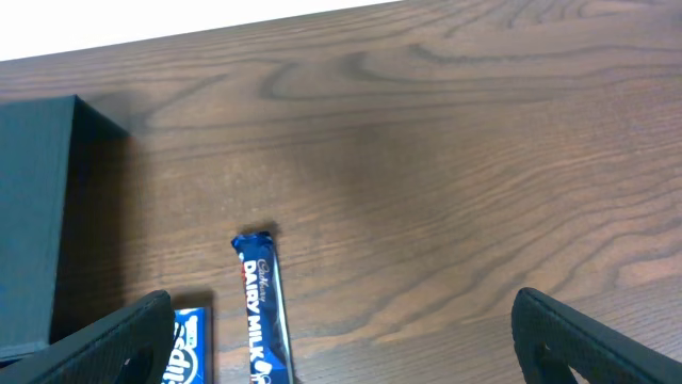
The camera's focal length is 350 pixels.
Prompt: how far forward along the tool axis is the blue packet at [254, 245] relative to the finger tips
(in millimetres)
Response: About 171 millimetres.

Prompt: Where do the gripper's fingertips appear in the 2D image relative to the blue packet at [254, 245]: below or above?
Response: Below.

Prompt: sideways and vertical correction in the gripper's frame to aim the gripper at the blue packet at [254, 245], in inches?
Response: Left by 2.8 inches, down by 3.6 inches.

